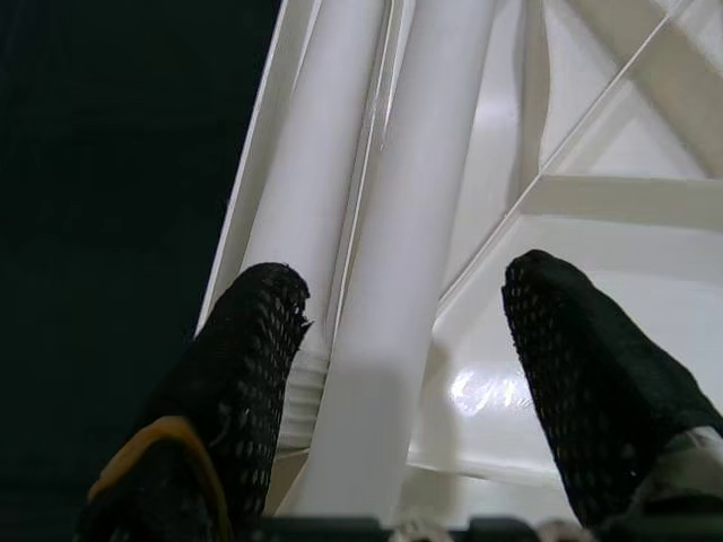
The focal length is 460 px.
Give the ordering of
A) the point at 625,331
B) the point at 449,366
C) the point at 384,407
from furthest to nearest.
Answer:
the point at 449,366, the point at 384,407, the point at 625,331

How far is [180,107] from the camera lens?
0.854 ft

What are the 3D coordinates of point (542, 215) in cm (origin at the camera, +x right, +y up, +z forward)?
(7.3, 2.0, 18.6)

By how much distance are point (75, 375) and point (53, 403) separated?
0.051 ft

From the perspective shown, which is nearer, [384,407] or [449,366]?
[384,407]

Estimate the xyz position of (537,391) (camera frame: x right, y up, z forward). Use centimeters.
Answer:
(3.2, -2.4, 8.5)

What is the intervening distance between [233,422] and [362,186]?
116 mm

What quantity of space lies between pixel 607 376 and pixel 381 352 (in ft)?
0.223

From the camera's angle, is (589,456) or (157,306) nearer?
(589,456)

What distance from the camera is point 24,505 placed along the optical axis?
0.650ft

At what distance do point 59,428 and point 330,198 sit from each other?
0.564 ft

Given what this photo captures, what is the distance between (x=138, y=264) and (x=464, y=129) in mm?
176

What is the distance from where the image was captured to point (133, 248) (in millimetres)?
234

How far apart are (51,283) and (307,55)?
176mm

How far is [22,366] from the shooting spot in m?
0.219

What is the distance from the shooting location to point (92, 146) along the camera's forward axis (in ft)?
0.850

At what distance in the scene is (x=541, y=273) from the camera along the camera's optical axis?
0.083m

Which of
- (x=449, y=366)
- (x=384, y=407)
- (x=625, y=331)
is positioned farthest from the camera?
(x=449, y=366)

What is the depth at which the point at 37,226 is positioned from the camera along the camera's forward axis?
0.245m

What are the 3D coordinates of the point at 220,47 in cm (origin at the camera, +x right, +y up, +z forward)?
(-8.8, 13.0, 27.1)

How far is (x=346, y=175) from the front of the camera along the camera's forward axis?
0.540 feet

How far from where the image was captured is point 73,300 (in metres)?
0.228

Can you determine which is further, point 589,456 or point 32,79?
point 32,79
